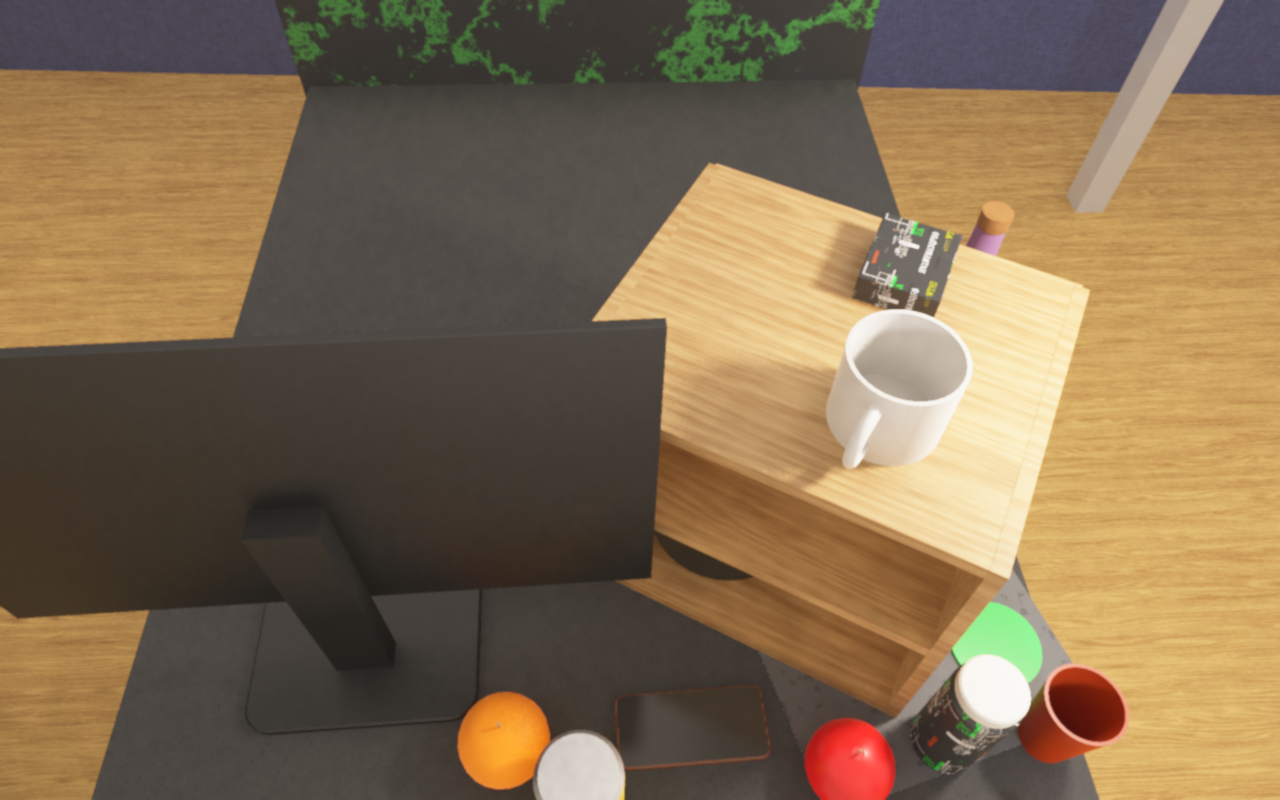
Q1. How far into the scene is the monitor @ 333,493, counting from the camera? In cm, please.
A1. Approximately 64.6 cm.

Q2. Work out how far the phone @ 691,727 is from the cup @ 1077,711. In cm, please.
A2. I'd say 36.1 cm.

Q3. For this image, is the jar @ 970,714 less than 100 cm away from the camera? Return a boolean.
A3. True

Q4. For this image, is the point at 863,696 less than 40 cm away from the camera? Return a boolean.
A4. False

